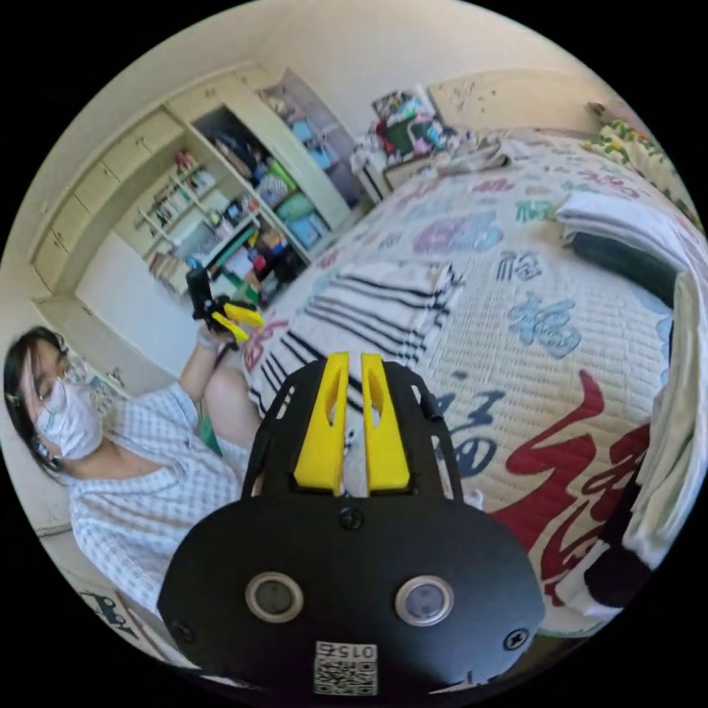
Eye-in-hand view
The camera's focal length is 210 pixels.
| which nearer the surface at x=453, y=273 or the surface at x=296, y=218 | surface at x=453, y=273 |
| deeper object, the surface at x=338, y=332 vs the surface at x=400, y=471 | surface at x=338, y=332 |
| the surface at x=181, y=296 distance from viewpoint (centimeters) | 159.1 |
